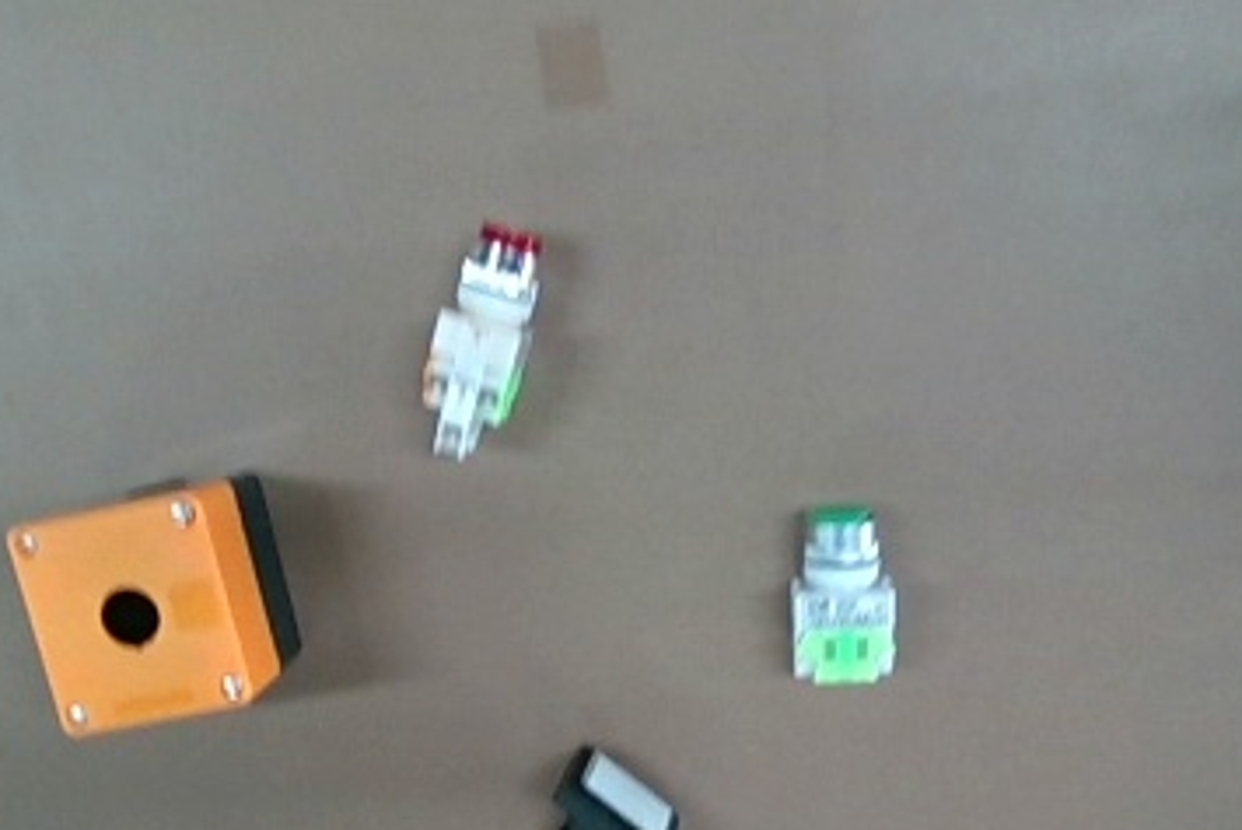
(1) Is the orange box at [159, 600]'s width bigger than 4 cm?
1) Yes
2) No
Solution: 1
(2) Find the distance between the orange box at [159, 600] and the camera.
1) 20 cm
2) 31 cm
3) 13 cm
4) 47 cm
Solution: 4
